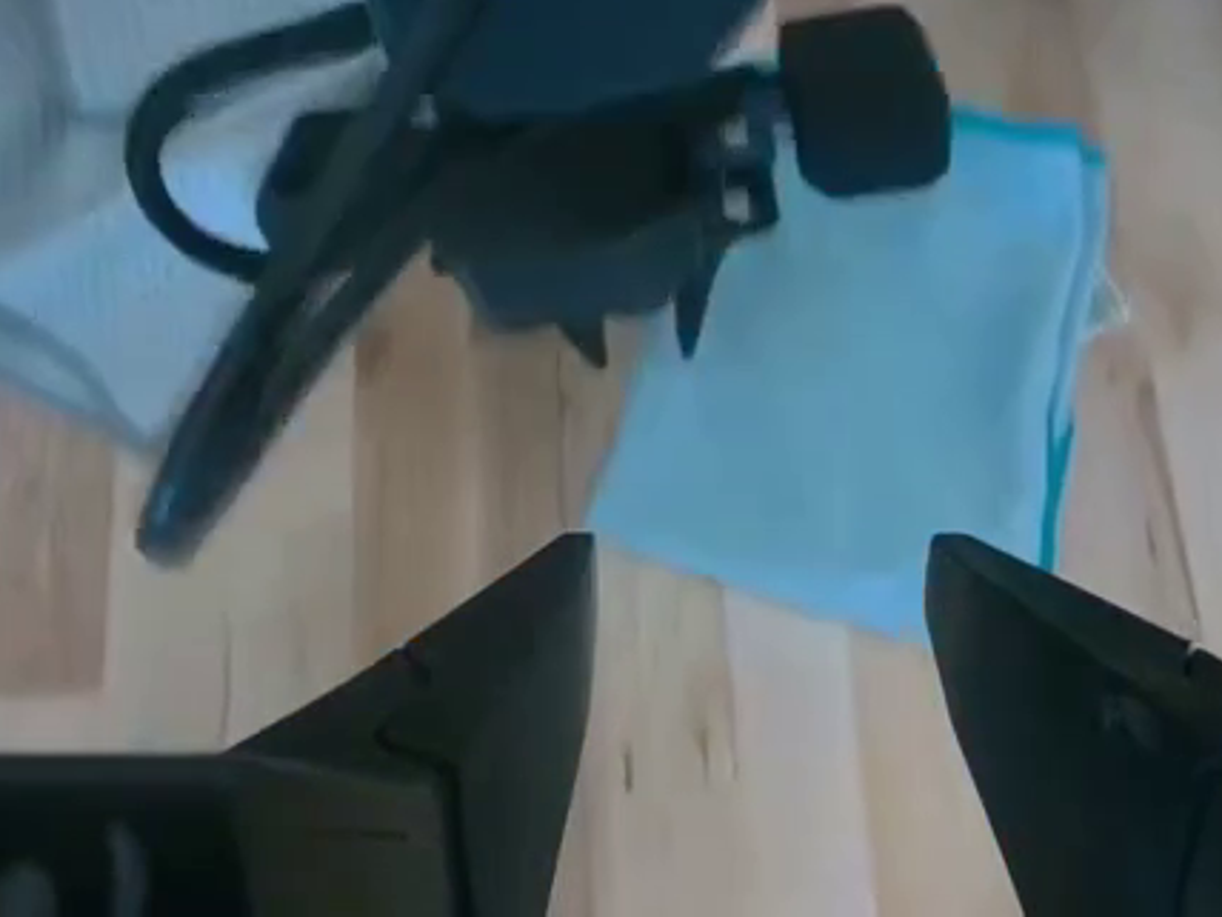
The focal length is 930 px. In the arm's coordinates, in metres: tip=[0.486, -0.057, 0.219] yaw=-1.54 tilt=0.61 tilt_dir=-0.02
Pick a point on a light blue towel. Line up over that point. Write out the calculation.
Light blue towel: at (886, 375)
Going straight down, the gripper lands at: (676, 618)
Gap right in the image ≈ 0.079 m
Gap up in the image ≈ 0.091 m
Image right, in the arm's axes = (cos(yaw), sin(yaw)) = (cos(-1.54), sin(-1.54)) = (0.031, -1.000)
Image up, in the arm's axes = (-sin(yaw), cos(yaw)) = (1.000, 0.031)
Move = gap right · image right + gap up · image up = 0.079 · (0.031, -1.000) + 0.091 · (1.000, 0.031) = (0.093, -0.076) m
New position = tip + move = (0.486, -0.057) + (0.093, -0.076) = (0.579, -0.133) m
Distance to move = √(0.093² + (-0.076)²) = 0.120 m
Lined up already (within 0.02 m)? 0.120 ≥ 0.02, so no
